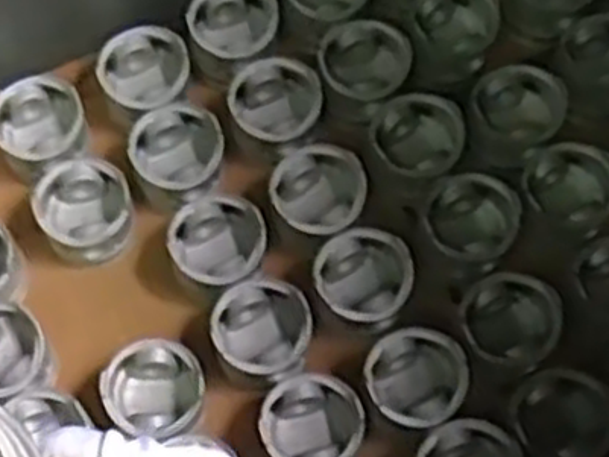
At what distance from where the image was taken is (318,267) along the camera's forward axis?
44.05 inches

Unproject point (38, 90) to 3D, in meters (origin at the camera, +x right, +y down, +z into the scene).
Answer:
(-0.298, -0.154, 1.153)

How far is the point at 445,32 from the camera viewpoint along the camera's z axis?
4.015 feet

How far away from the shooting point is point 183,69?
118.6 centimetres

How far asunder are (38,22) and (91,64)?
3.08 inches

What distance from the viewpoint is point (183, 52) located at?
118.0cm

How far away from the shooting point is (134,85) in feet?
3.941

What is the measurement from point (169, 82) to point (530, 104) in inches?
16.07

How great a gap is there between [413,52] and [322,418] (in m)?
0.424

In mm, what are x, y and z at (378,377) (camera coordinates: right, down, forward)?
(77, 157, 1093)

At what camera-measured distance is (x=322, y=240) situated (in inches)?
44.08

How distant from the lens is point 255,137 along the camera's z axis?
1.147 meters

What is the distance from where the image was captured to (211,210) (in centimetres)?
112.8

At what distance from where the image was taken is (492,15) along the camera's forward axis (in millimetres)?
1209

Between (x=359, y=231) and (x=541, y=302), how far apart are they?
201 mm

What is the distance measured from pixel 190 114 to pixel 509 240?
1.215 feet

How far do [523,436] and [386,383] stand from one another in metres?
0.152

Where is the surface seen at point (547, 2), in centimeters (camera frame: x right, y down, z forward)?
(27.5, -25.7, 122.1)
